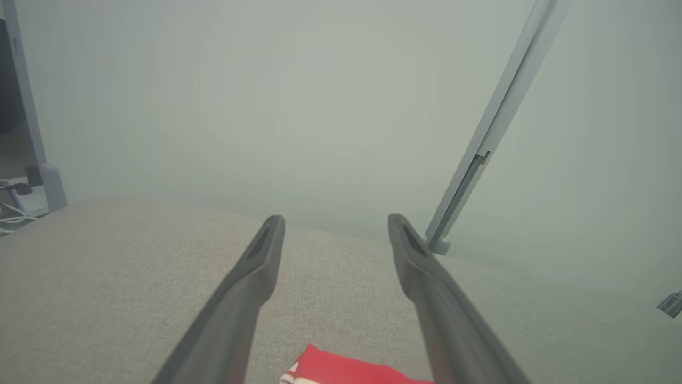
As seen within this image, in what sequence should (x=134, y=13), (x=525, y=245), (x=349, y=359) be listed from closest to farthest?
(x=349, y=359) < (x=134, y=13) < (x=525, y=245)

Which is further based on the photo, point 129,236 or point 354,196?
point 354,196

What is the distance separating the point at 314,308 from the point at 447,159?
0.517m

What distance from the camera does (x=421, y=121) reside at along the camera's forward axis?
1.948ft

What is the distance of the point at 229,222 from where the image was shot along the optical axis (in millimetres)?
372

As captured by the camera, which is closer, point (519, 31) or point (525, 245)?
point (519, 31)

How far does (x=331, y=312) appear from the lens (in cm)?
26.6

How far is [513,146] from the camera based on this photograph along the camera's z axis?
2.077ft

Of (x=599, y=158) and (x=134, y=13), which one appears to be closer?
(x=134, y=13)

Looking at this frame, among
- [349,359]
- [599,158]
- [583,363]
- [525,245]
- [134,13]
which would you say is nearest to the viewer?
[349,359]

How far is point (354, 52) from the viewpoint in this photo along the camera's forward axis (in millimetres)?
523

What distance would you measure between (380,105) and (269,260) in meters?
0.556

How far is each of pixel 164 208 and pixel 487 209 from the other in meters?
0.740

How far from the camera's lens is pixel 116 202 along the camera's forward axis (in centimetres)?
35.1

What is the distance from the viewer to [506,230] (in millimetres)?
743

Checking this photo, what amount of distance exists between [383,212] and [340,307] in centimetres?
44.1

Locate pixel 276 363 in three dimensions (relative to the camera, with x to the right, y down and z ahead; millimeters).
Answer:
(-54, 130, 209)

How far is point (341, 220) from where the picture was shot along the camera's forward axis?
0.701 meters

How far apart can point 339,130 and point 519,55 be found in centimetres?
41.9

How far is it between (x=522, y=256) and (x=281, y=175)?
29.78 inches

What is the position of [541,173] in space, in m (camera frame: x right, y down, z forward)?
(0.518, -0.081, 0.664)

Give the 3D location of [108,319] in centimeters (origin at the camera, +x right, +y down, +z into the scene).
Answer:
(-19.4, 9.6, 20.6)

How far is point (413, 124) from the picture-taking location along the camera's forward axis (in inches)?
23.43
